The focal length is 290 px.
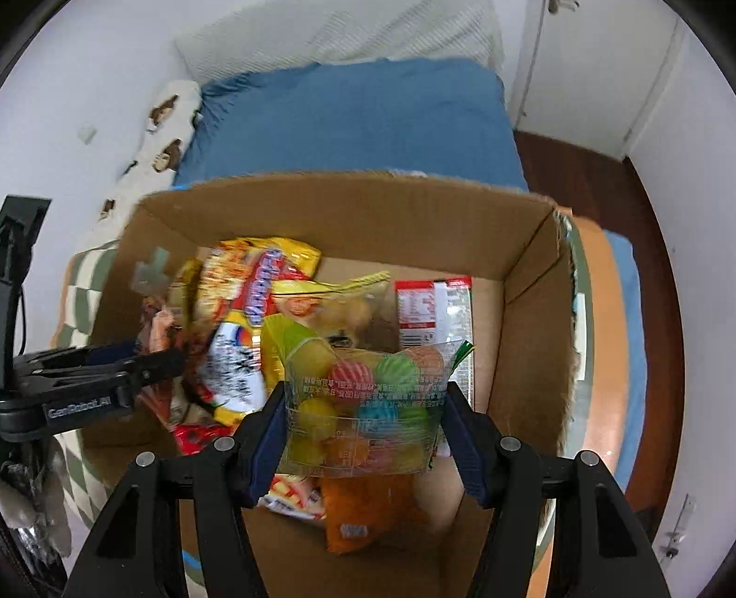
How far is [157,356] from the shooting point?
133mm

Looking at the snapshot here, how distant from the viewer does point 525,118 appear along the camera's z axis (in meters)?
1.18

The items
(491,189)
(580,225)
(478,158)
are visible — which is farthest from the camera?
(478,158)

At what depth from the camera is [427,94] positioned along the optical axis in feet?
2.60

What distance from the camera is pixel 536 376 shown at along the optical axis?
12.9 centimetres

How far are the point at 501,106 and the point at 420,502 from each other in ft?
3.65

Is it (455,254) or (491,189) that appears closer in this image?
(491,189)

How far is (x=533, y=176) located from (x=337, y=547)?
150.1 cm

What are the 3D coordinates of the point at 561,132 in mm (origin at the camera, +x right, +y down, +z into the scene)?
(1107, -971, 1164)

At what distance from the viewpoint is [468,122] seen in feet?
2.40

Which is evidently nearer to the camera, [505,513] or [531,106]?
[505,513]

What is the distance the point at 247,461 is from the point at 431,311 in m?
0.17

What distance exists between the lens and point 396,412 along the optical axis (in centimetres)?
10.9

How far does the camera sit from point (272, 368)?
20.3 cm

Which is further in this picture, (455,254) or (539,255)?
(455,254)

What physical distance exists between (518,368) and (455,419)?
8.7cm

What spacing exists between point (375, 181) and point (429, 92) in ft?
3.11

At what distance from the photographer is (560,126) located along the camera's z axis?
113.0 centimetres

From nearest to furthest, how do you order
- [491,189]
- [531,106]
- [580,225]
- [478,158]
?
[491,189] < [580,225] < [478,158] < [531,106]

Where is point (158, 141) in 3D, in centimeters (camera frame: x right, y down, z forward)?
(-83.1, -64.2, 78.9)

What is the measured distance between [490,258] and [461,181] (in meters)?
0.07

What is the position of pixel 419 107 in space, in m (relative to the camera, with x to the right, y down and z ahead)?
(0.167, -0.623, 0.774)

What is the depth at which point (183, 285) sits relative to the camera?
210 millimetres
